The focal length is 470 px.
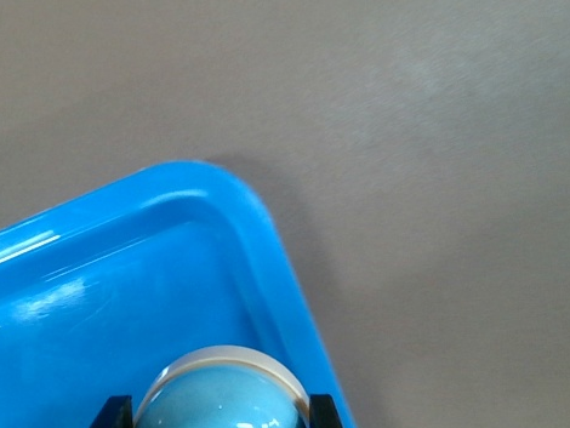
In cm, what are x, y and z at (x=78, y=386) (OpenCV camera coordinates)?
(-9.5, 7.9, 20.4)

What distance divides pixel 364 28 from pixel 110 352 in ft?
0.60

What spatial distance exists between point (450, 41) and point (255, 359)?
0.16m

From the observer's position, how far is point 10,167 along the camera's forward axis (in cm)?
20.8

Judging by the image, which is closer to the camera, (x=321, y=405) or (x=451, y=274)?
(x=321, y=405)

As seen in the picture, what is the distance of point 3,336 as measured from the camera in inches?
7.95

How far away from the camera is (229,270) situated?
0.21 m

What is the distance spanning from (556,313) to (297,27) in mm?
173

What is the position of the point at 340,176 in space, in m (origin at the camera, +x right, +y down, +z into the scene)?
(0.024, -0.017, 0.214)

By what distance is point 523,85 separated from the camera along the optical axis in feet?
0.71

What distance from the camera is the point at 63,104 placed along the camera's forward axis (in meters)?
0.21

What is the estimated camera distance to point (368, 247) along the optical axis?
8.43 inches

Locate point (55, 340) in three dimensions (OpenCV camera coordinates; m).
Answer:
(-0.105, 0.058, 0.203)

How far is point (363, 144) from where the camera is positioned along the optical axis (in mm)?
214

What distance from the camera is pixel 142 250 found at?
20.5 cm

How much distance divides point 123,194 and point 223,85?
0.07m

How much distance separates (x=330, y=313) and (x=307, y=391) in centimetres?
4.2

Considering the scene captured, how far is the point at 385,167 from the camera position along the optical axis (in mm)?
214

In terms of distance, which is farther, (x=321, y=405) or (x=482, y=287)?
(x=482, y=287)

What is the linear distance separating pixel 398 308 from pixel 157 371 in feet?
0.37

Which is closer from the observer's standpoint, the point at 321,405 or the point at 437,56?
the point at 321,405
